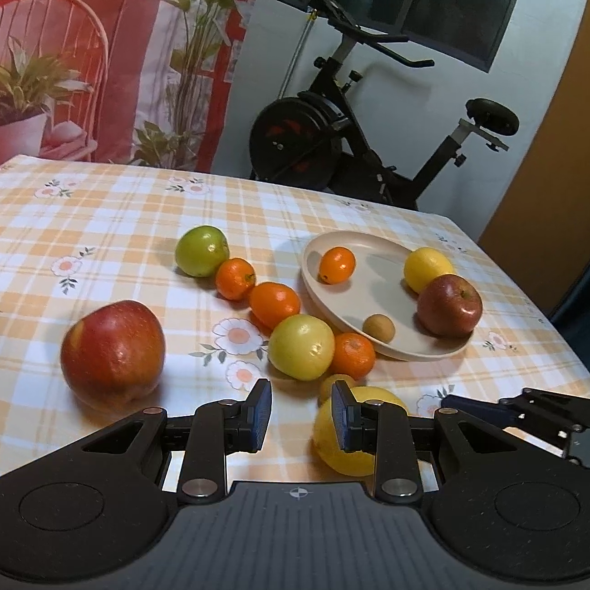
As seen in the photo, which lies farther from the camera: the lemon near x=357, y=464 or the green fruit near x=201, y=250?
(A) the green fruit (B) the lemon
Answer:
A
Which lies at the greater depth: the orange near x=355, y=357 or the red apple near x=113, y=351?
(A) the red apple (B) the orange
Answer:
B
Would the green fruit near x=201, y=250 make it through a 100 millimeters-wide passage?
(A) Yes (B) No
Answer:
A
